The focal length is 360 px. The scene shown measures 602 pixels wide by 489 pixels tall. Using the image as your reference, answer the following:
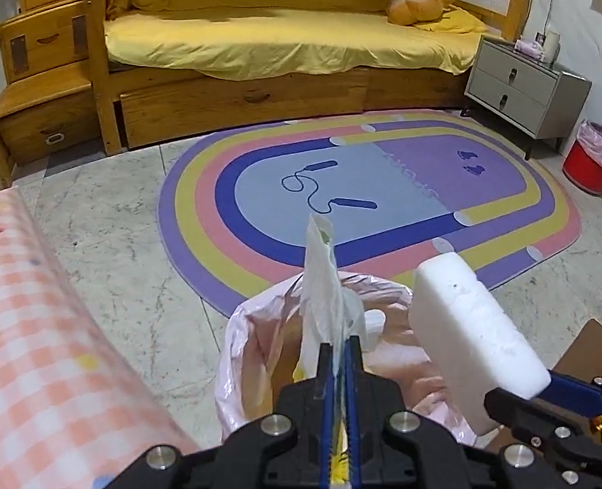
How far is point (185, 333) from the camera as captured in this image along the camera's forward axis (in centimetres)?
66.2

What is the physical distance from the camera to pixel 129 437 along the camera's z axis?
16.1 cm

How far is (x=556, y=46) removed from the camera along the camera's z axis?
125.4cm

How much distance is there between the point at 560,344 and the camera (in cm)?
68.4

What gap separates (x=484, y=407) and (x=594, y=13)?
1.92 metres

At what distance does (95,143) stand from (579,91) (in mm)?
2027

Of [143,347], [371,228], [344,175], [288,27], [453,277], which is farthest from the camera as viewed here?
[288,27]

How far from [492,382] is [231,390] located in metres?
0.23

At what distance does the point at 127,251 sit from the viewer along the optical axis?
80.6cm

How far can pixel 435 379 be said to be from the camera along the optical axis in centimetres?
39.0

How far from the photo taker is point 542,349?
2.206 ft

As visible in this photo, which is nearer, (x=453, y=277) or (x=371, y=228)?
(x=453, y=277)

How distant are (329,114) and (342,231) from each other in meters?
0.68

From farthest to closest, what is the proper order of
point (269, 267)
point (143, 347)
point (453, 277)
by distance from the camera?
point (269, 267) → point (143, 347) → point (453, 277)

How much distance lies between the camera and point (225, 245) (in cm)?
83.7

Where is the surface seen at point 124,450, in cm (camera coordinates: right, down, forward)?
(-9.4, 10.4, 15.0)

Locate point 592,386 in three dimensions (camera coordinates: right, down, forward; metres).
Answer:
(0.146, 0.070, 0.129)

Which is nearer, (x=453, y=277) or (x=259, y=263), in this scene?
(x=453, y=277)

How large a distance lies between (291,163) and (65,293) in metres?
0.91

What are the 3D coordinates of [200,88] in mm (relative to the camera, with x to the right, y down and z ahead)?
(-339, -517, 1097)

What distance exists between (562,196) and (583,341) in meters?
1.09

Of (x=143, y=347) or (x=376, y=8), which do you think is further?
(x=376, y=8)

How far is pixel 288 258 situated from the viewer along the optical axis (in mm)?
820
